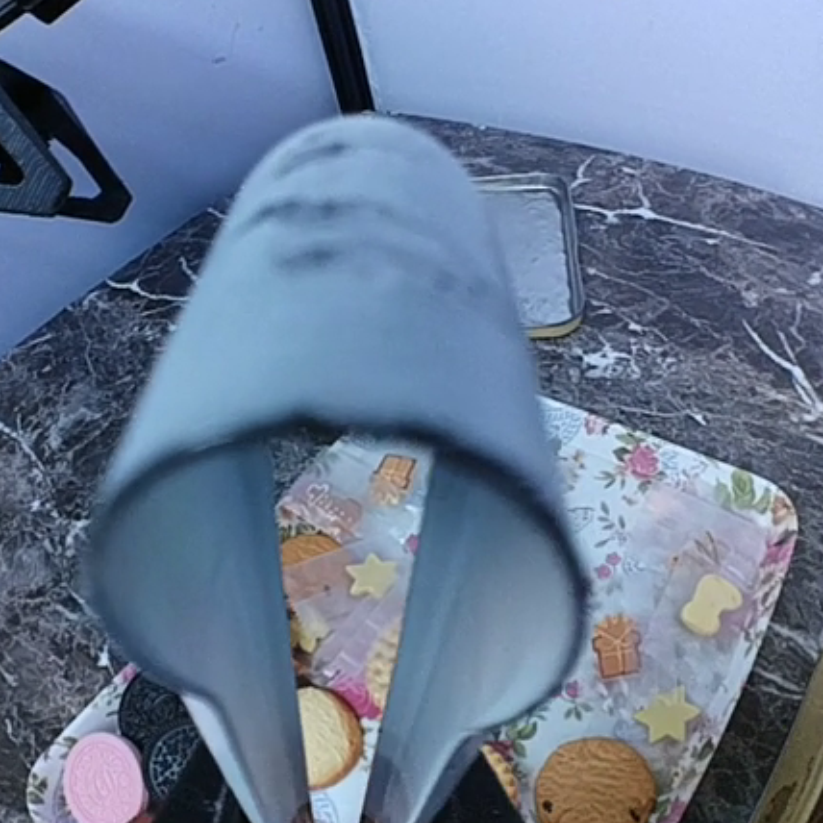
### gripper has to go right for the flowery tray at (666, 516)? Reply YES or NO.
YES

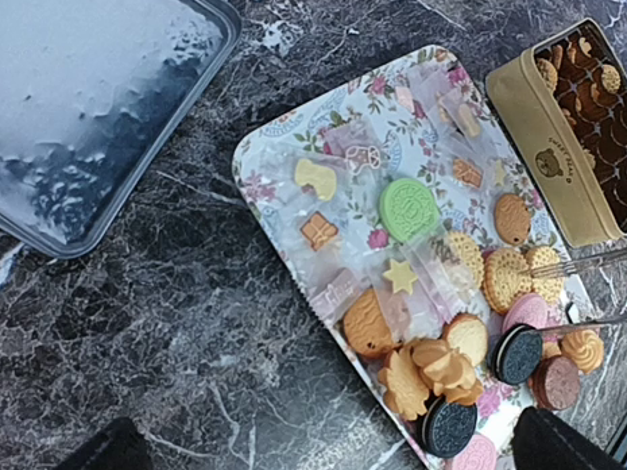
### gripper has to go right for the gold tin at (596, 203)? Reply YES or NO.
YES

